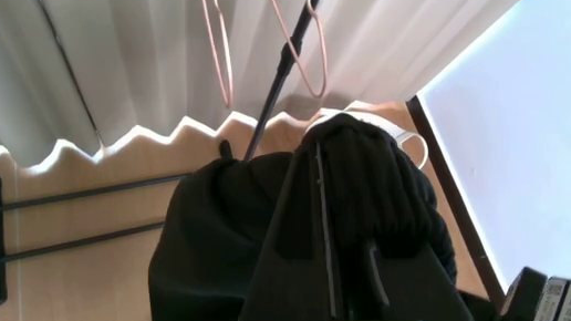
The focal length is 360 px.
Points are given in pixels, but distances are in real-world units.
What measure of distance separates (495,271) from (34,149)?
5.910 ft

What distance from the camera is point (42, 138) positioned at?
3.992 ft

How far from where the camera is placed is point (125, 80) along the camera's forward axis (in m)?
1.111

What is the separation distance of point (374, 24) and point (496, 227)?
3.234ft

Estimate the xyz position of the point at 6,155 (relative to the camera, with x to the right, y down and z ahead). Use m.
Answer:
(-0.936, -0.016, 1.264)

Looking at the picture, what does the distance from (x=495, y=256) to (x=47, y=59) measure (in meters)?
1.701

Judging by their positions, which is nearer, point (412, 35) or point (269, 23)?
point (269, 23)

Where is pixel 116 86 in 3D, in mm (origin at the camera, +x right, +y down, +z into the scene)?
(-498, -219, 1104)

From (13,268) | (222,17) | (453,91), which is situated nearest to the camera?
(222,17)

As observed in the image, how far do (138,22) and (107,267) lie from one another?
78.2cm

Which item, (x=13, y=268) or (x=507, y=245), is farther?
(x=507, y=245)

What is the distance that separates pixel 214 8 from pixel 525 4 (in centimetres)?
106.8

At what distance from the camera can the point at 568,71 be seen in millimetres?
1118

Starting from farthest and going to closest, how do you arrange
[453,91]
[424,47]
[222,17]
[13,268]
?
[453,91], [424,47], [13,268], [222,17]

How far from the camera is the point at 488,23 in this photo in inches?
51.61

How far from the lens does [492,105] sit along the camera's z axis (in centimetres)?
139.4

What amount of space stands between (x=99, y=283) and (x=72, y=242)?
0.161 metres

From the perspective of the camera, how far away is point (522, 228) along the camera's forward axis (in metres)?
1.348

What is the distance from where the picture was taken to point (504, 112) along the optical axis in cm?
135.6

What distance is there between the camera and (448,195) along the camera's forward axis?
1679 millimetres

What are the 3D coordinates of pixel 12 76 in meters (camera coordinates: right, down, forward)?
(-0.685, -0.210, 0.949)

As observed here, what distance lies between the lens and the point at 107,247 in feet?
4.031

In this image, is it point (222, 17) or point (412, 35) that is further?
point (412, 35)
